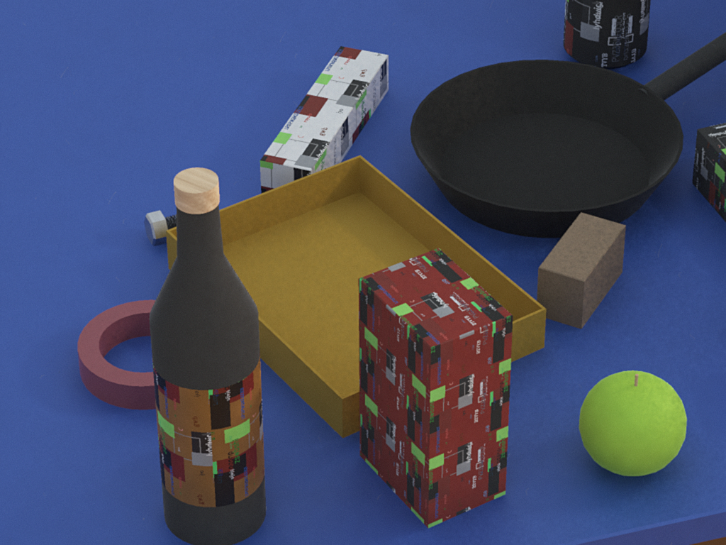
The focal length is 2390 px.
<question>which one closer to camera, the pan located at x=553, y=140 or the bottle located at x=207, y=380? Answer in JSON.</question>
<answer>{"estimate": "bottle"}</answer>
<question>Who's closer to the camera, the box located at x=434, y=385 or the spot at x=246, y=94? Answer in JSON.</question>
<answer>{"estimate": "box located at x=434, y=385"}</answer>
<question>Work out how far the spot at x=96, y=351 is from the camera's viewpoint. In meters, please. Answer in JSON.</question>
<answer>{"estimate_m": 1.89}</answer>
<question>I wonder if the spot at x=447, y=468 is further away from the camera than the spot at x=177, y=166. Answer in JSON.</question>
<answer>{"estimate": false}</answer>
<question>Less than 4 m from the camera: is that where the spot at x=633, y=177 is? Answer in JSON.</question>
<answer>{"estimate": true}</answer>
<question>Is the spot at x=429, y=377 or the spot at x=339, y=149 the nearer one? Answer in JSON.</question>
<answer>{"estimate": "spot at x=429, y=377"}</answer>
